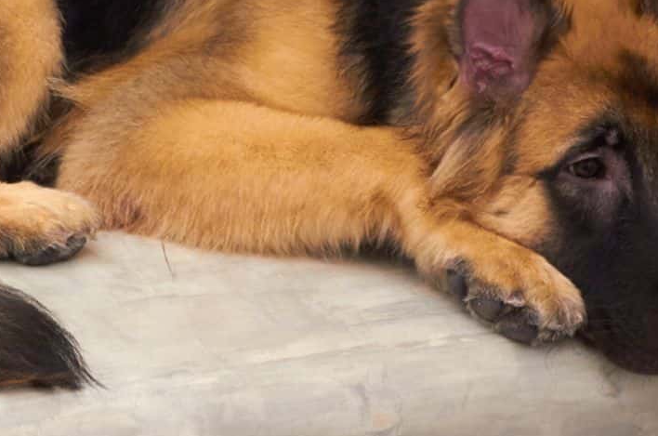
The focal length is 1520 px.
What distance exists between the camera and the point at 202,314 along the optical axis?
285 cm

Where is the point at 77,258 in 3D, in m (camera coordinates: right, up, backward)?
(-0.50, -0.08, -3.00)

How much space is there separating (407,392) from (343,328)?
18cm

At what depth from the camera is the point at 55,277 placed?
291 cm

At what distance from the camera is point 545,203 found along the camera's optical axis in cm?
285

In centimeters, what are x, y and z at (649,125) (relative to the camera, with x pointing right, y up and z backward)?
(57, 17, -279)

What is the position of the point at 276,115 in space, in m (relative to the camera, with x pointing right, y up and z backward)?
(-0.11, 0.21, -3.12)

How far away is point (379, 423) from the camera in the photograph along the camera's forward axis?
2759 millimetres

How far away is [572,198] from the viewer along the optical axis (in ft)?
9.27

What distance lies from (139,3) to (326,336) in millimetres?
904

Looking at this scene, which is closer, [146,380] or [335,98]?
[146,380]

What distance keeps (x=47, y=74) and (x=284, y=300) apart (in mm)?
723

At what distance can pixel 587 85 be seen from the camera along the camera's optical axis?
2809 mm

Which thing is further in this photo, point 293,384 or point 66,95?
point 66,95

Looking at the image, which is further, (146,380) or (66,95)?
(66,95)

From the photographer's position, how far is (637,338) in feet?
9.10

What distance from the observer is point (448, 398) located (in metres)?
2.81

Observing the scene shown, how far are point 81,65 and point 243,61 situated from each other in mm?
355

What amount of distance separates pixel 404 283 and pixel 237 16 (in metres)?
0.67

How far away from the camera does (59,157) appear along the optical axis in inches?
128

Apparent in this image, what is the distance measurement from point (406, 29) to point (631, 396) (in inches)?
32.5
